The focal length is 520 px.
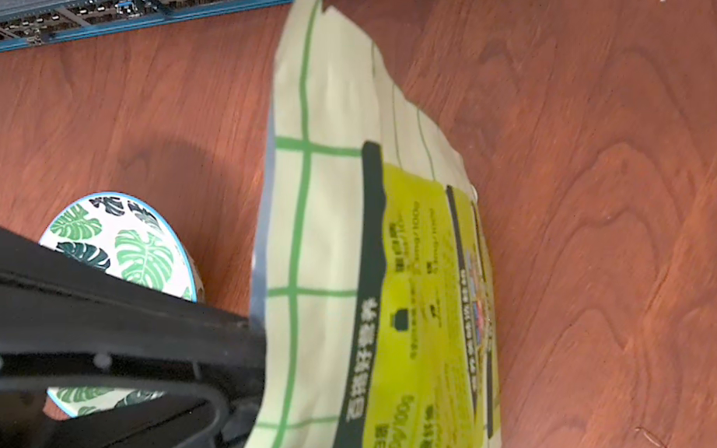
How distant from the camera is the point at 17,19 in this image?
34.4 centimetres

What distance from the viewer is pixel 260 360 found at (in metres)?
0.10

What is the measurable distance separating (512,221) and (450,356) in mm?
145

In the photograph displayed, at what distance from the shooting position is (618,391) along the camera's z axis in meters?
0.26

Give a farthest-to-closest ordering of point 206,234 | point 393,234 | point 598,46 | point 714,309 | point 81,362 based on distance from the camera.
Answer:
point 206,234
point 598,46
point 714,309
point 393,234
point 81,362

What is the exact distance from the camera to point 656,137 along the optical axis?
266 millimetres

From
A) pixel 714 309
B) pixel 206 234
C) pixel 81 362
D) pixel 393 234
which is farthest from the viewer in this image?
pixel 206 234

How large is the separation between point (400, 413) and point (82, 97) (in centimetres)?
34.4

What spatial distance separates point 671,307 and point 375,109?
0.20 m

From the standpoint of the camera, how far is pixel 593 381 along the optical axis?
0.26 m

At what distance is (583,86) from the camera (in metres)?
0.28

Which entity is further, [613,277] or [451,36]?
[451,36]

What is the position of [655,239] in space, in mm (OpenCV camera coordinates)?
(134, 8, 262)

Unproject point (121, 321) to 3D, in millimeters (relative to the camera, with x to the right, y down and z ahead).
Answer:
(-41, 16, 85)

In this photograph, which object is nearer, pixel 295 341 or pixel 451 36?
pixel 295 341

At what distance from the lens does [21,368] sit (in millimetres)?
81

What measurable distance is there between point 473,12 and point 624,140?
3.84 inches

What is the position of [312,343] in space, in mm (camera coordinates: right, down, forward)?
(-10, 21, 99)

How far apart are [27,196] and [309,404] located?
36.6 centimetres

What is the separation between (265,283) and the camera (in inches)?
3.71

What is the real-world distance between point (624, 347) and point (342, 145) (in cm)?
21.0

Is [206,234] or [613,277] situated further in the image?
[206,234]

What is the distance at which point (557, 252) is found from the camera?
0.27 metres
